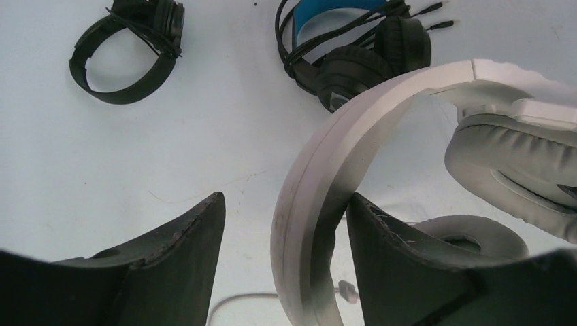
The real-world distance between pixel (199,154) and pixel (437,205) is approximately three hundred thirty-four millimetres.
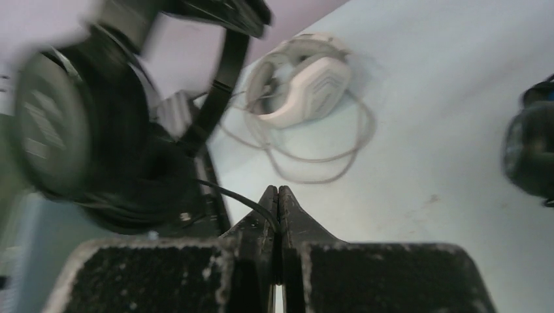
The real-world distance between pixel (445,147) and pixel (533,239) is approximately one hundred forty-one millimetres.
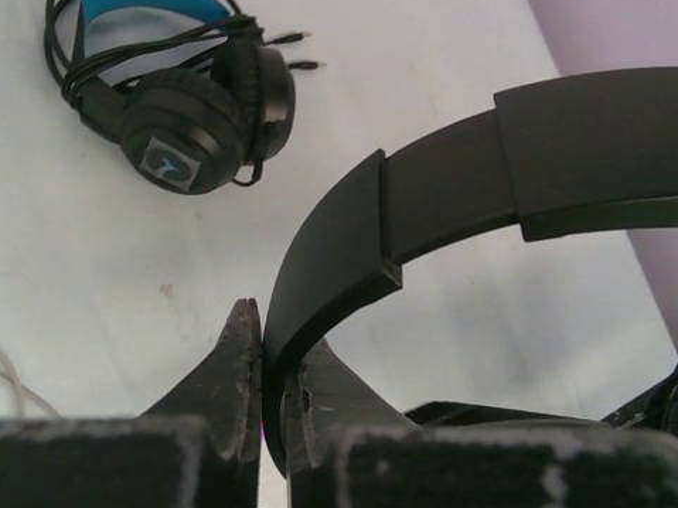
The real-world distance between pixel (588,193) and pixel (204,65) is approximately four hundred eighty-three millimetres.
